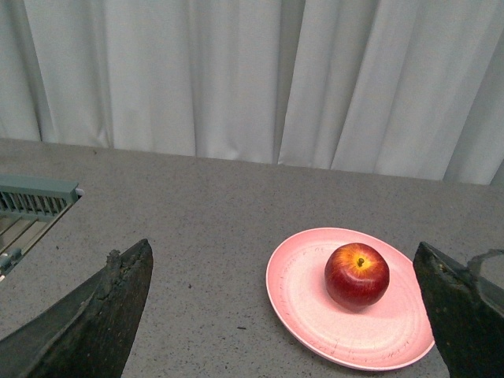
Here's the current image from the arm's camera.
Prompt: How distant is the apple from the gripper fingertips? Answer in inches. Just the number.
Response: 12.4

